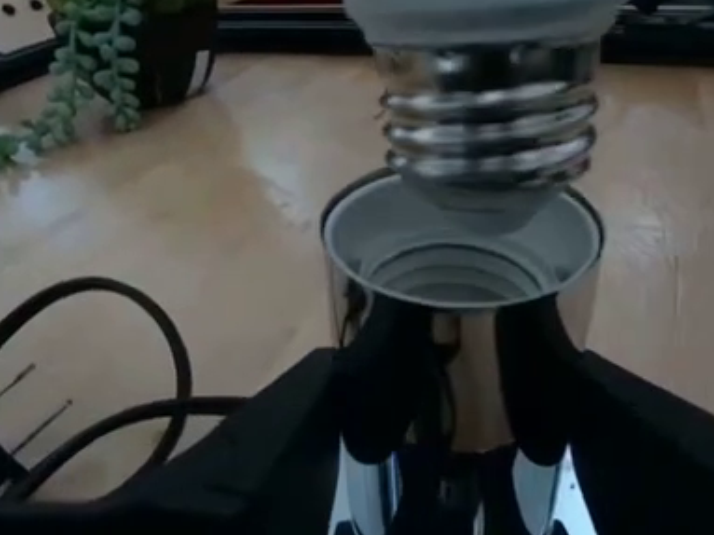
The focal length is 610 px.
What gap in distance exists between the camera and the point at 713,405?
14.5 cm

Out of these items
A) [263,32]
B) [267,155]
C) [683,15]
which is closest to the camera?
[267,155]

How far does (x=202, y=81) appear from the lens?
15.33 inches

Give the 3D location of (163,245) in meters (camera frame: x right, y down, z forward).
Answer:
(-0.075, -0.009, 0.240)

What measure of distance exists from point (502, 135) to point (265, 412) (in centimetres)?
4.9

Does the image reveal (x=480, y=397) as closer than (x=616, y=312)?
Yes

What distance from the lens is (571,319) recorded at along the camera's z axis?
89mm

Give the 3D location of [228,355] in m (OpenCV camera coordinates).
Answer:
(-0.038, 0.026, 0.182)

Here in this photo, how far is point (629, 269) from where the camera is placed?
19.7cm

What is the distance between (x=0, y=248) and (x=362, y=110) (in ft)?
0.640

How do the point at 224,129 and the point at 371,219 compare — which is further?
the point at 224,129

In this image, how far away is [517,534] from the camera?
4.23 inches

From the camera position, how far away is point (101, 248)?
0.792ft

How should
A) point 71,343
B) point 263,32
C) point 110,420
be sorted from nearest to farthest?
1. point 110,420
2. point 71,343
3. point 263,32

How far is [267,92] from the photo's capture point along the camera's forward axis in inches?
15.56

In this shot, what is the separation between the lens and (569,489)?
0.129 metres

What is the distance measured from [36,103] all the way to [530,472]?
16.85 inches

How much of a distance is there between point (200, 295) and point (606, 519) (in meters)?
0.155

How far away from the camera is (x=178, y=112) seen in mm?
373

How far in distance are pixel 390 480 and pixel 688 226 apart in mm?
171

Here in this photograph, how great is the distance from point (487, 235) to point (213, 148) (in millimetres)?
253

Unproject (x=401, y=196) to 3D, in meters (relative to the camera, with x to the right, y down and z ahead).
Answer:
(0.007, -0.011, 0.096)

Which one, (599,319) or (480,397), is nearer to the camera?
(480,397)
